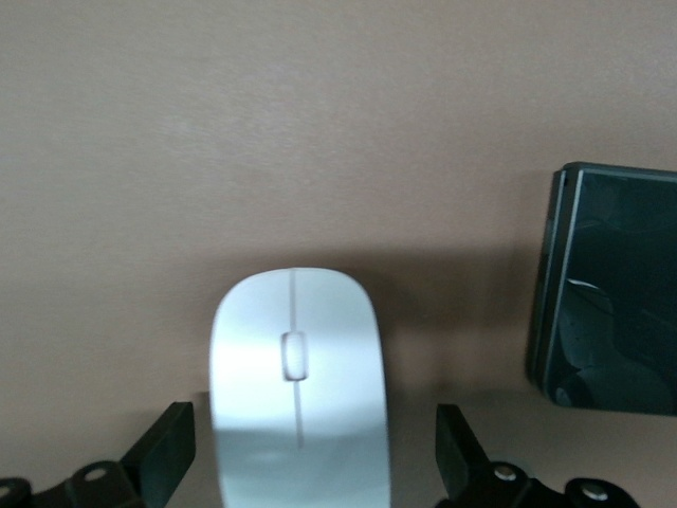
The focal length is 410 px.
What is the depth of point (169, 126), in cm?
14.4
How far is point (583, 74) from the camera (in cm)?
14.4
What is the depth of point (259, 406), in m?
0.136
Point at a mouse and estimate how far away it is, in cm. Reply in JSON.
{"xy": [297, 380], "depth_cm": 13.3}
